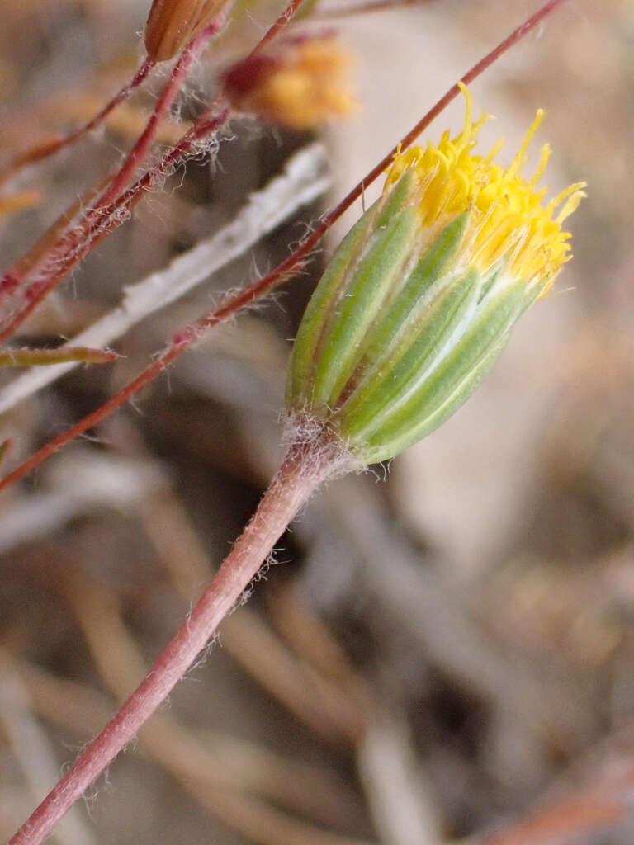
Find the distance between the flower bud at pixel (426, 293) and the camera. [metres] approximately 0.039 metres
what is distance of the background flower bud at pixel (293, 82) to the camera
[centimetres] approximately 4.9 centimetres
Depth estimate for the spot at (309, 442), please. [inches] approximately 1.5 inches
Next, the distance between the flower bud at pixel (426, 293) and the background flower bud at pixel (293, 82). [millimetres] approximately 14 millimetres
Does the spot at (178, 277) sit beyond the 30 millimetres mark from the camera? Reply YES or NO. YES
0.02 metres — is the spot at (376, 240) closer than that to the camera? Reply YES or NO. NO
